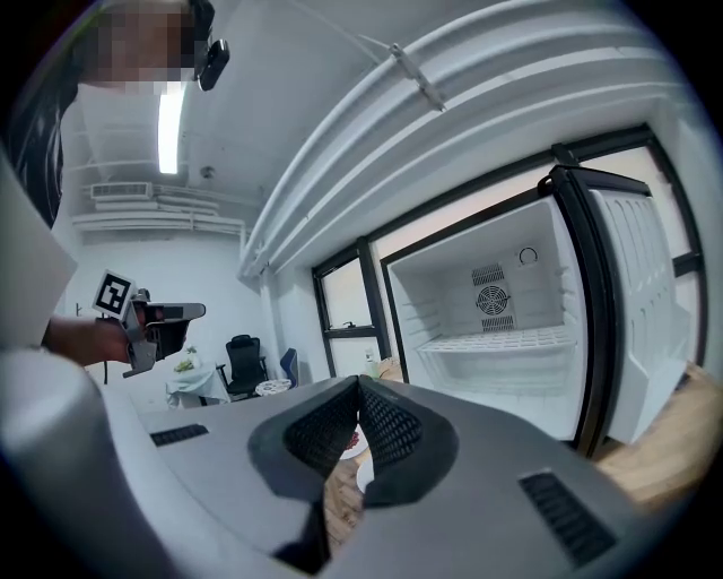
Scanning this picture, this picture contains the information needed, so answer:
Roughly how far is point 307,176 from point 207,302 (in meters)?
2.204

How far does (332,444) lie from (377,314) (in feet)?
4.628

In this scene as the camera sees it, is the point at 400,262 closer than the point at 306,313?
Yes

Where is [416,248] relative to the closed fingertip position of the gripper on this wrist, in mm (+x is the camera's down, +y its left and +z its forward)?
(-154, -133, 263)

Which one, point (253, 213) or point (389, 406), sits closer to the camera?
point (389, 406)

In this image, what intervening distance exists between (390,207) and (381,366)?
1.078 m

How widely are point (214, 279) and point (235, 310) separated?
0.552m

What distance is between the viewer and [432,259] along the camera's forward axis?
1.347ft

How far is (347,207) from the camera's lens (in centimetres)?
134.5

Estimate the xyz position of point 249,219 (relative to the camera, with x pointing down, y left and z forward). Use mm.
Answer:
(-1151, 1769, 2294)

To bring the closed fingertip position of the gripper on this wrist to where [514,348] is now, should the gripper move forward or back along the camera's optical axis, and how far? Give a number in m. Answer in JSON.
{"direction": "forward", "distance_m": 0.141}

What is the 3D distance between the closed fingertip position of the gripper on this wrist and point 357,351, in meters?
1.732

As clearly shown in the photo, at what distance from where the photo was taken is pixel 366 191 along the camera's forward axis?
3.915ft

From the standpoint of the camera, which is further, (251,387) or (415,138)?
(251,387)

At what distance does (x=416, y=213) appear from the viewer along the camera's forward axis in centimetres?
121.6

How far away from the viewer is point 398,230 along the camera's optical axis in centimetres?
138.9

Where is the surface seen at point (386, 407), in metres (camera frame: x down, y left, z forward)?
(0.059, -0.013, 0.077)

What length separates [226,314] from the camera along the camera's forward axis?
2056 millimetres

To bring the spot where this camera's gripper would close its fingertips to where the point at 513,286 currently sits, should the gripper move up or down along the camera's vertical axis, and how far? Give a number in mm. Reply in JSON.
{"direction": "up", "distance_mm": 69}

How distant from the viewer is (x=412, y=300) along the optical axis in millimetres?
463

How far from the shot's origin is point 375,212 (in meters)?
1.194

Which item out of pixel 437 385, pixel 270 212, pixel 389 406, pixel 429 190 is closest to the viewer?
pixel 389 406

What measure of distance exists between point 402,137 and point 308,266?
1.748 metres

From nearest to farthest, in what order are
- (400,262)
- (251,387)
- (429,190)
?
1. (400,262)
2. (429,190)
3. (251,387)

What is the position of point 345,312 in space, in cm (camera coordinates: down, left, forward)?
(22.6, 17.7, 189.2)

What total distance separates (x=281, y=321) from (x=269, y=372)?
79.0 cm

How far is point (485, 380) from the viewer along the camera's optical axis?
0.419 m
